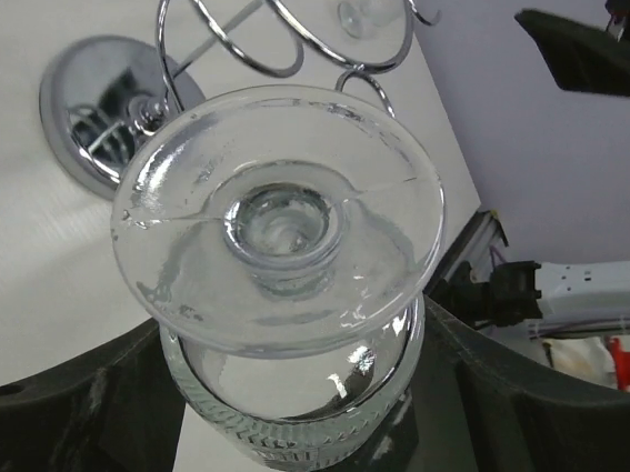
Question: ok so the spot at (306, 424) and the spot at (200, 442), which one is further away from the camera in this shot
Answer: The spot at (200, 442).

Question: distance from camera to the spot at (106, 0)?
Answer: 38.7 centimetres.

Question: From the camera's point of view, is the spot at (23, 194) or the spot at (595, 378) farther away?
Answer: The spot at (595, 378).

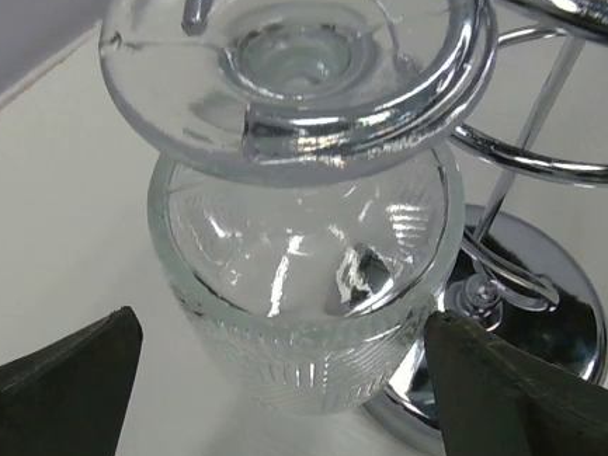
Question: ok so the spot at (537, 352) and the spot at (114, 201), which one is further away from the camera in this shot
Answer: The spot at (114, 201).

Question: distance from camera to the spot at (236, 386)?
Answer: 28.2 centimetres.

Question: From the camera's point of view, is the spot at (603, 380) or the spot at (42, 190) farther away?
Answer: The spot at (42, 190).

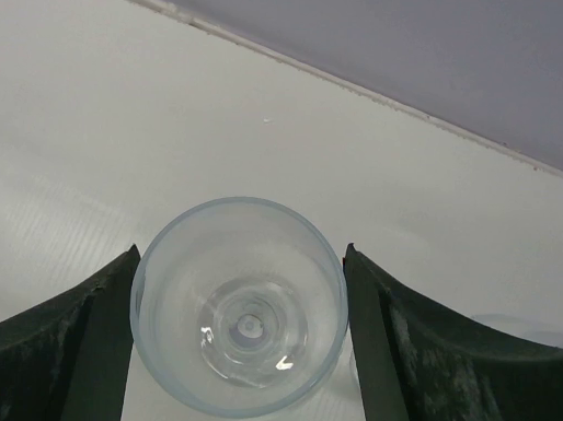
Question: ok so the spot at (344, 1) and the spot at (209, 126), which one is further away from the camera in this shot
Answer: The spot at (209, 126).

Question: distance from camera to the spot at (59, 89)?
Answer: 36.0 centimetres.

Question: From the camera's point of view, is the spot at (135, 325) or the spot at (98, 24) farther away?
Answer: The spot at (98, 24).

